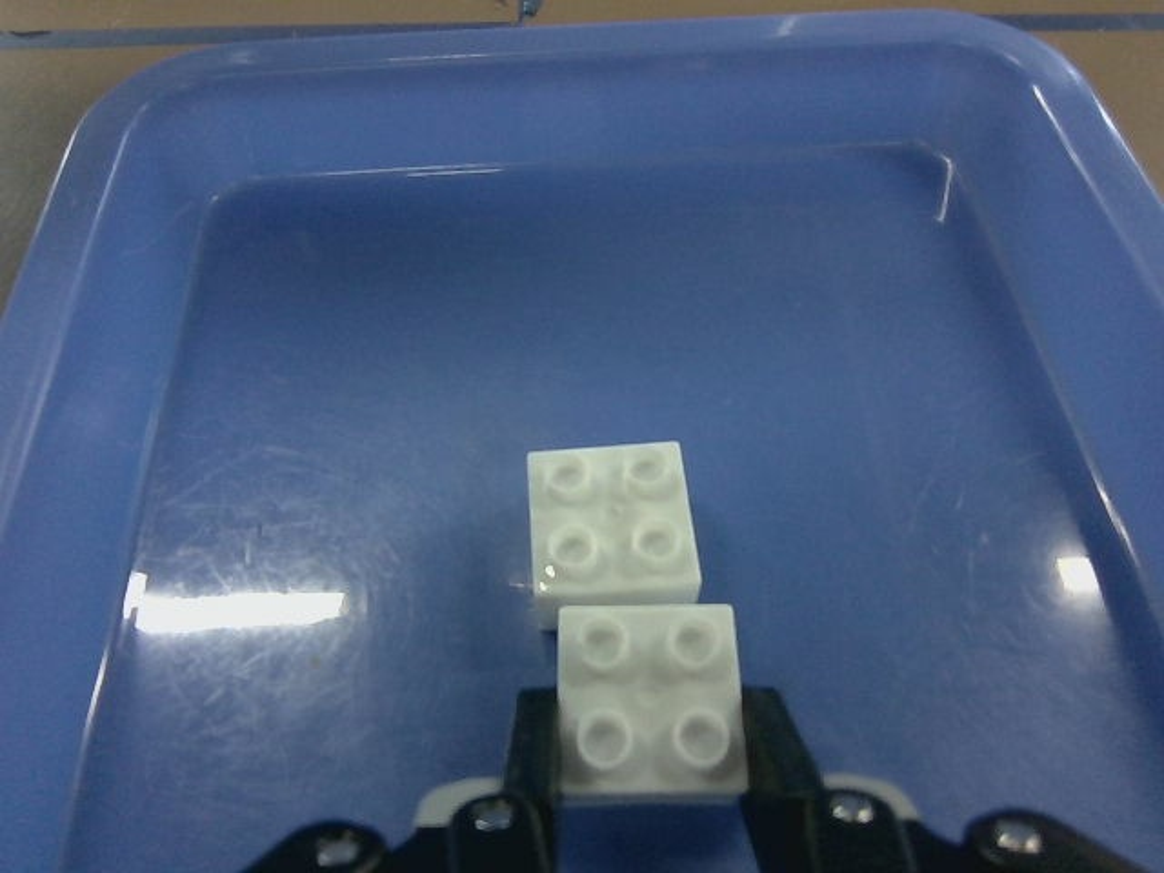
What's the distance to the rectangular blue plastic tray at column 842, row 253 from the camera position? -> The rectangular blue plastic tray at column 842, row 253 sits about 23.2 centimeters away.
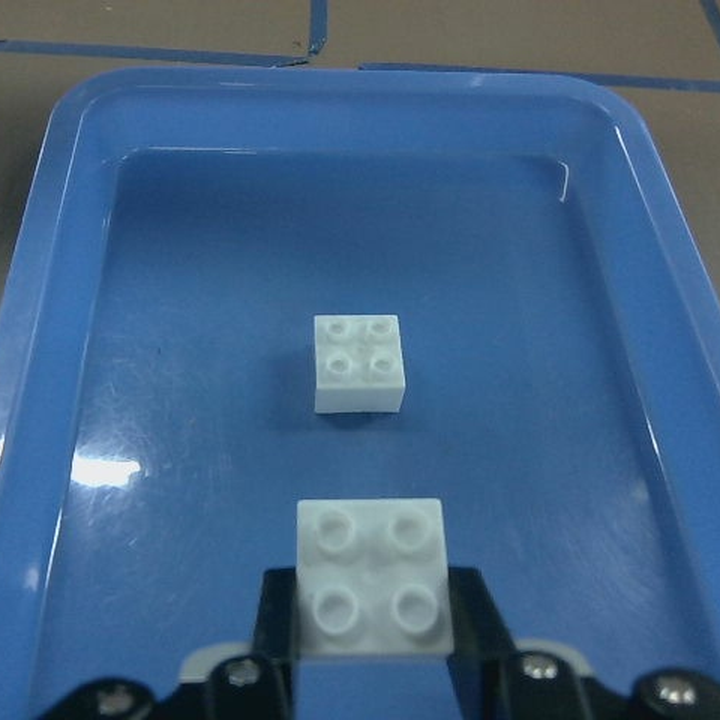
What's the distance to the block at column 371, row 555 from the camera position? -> The block at column 371, row 555 sits about 14.8 centimeters away.
